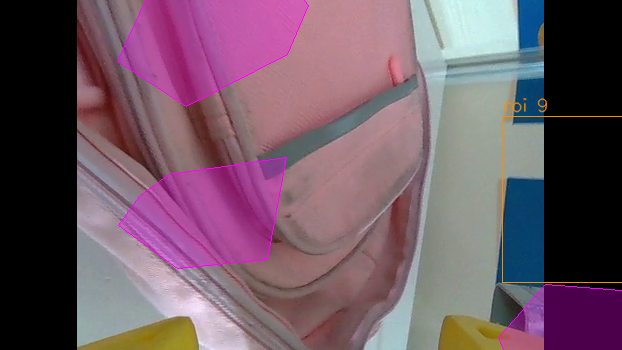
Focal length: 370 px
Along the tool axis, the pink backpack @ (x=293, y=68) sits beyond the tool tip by 11 cm.
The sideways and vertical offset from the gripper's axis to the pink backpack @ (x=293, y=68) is 1 cm left and 5 cm up.
